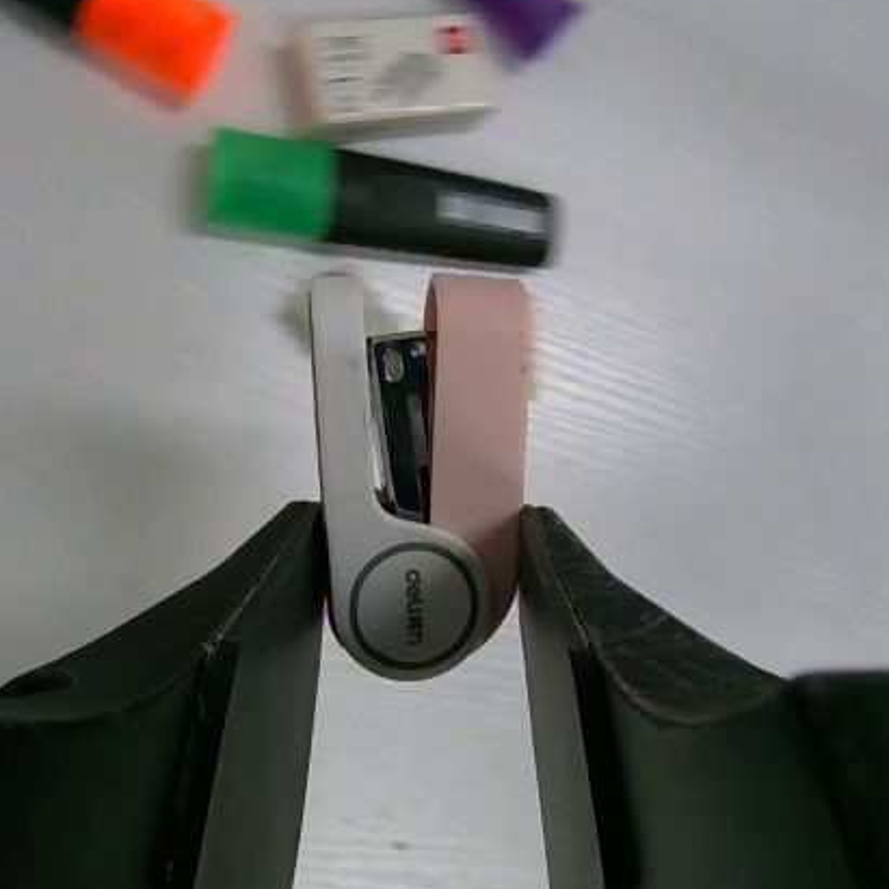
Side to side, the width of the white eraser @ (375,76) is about 3.2 cm.
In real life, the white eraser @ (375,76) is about 6.0 cm long.
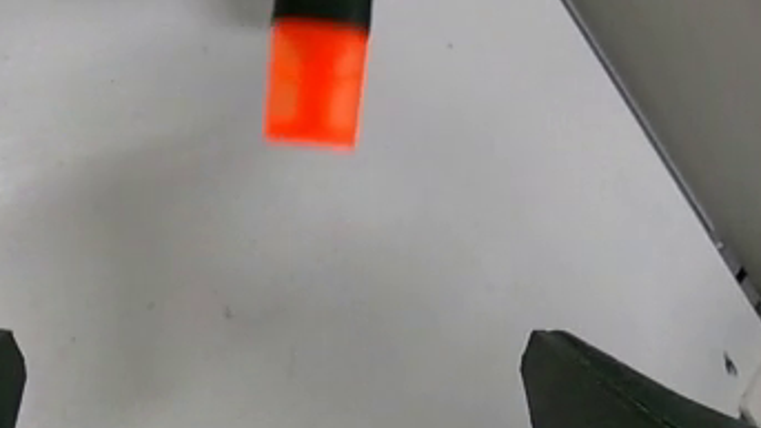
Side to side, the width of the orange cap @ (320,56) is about 2.5 cm.
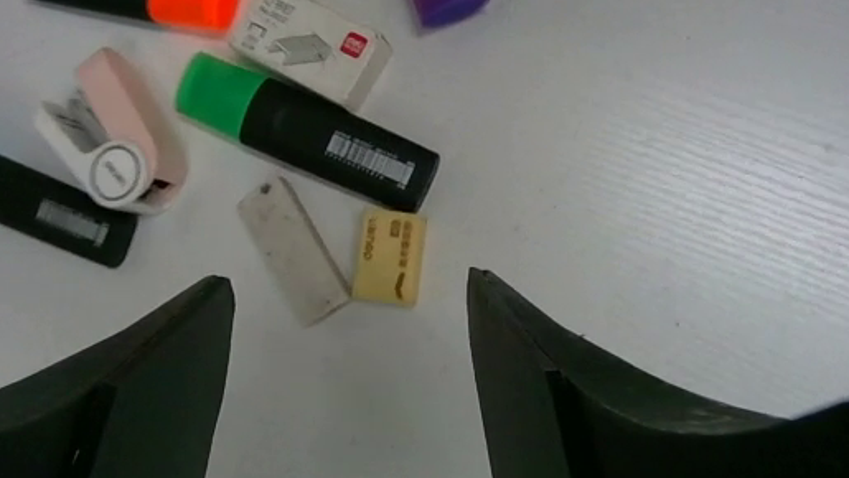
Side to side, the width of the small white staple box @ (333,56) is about 3.0 cm.
